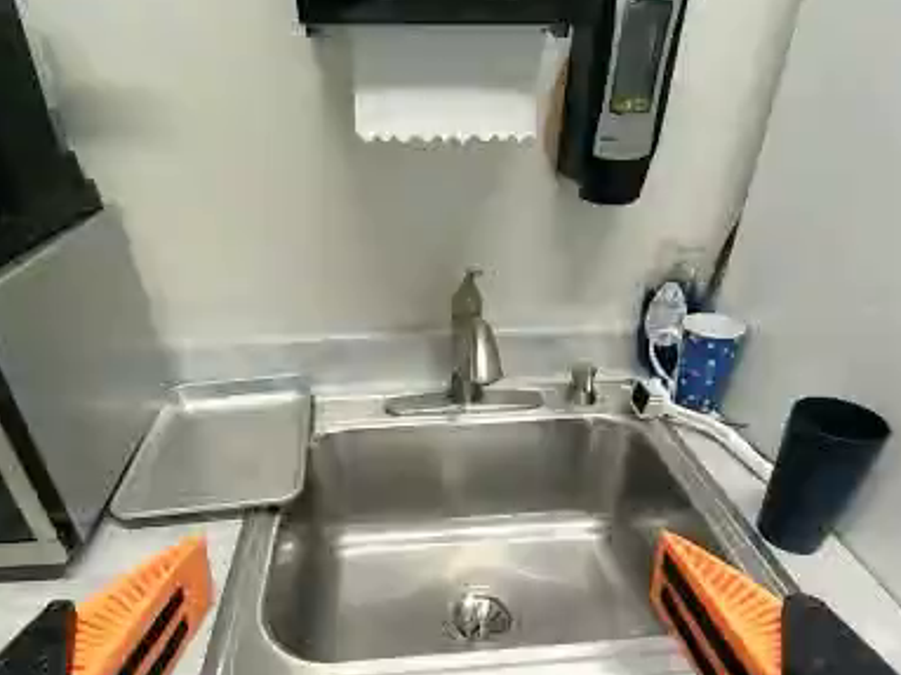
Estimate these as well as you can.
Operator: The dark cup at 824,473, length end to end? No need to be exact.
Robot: 0.18 m.
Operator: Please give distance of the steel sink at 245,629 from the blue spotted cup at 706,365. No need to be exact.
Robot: 0.72 m.
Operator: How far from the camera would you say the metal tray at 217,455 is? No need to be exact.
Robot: 0.81 m.
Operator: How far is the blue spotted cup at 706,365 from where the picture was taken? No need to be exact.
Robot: 0.84 m.
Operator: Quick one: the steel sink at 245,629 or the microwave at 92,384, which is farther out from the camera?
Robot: The microwave.
